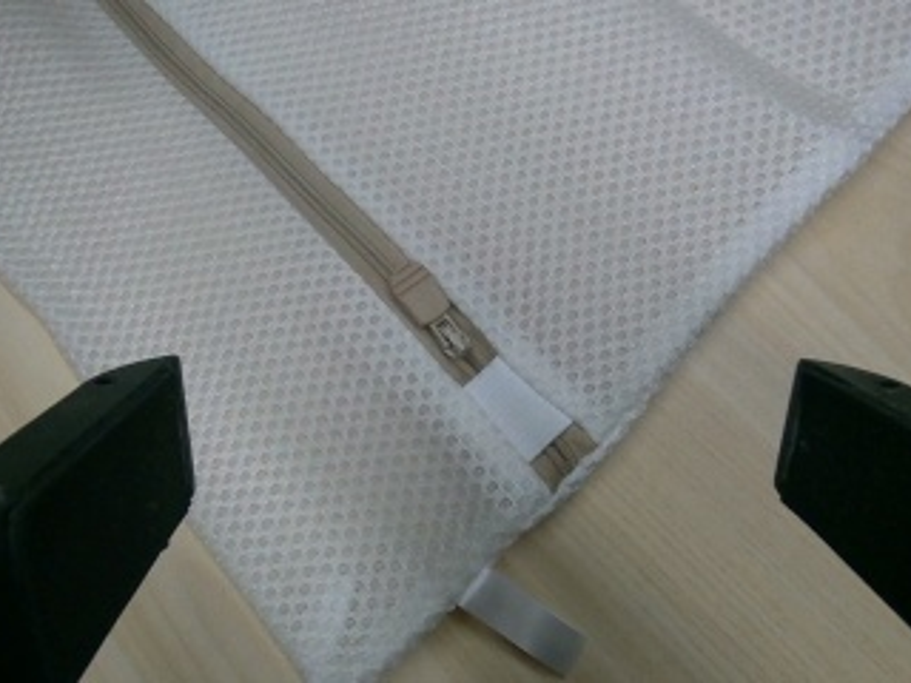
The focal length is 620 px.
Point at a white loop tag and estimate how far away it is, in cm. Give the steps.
Pixel: (525, 624)
Edge pixels: (511, 641), (538, 601)
Apparent size = sqrt((538 - 511)^2 + (641 - 601)^2) = 48 px
True size: about 1.1 cm
Distance = focal length * true size / apparent size = 620 * 1.1 / 48 = 14.2 cm
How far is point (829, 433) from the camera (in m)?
0.082
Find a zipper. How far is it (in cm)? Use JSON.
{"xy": [286, 172], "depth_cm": 17.7}
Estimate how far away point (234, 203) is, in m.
0.176
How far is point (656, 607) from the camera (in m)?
0.144
